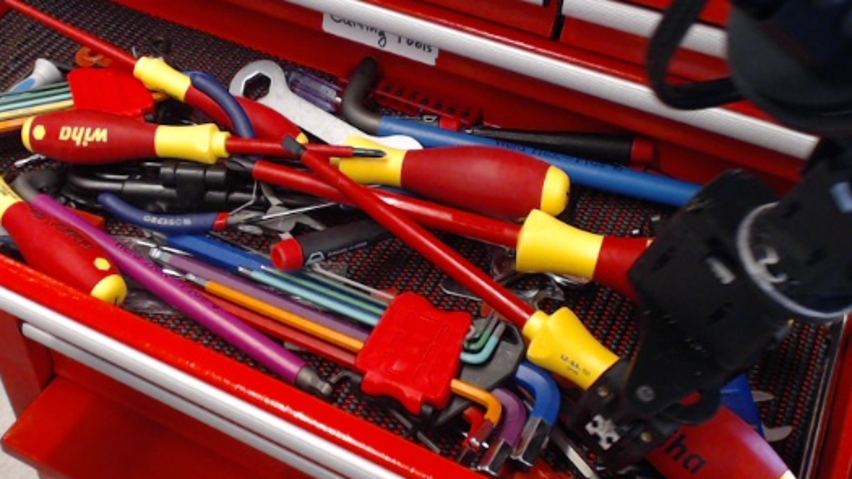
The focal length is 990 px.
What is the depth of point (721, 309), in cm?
31.6
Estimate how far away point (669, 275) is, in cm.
32.6
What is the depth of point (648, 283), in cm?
33.5
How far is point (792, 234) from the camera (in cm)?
29.0
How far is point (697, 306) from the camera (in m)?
0.32
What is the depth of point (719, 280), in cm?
31.1
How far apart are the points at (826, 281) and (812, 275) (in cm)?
0.4
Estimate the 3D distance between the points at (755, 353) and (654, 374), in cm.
4.1
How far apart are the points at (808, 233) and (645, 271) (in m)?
0.06
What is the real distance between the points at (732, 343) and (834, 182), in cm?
6.8
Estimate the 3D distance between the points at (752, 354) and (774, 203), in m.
0.06
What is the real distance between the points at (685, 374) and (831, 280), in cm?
5.7
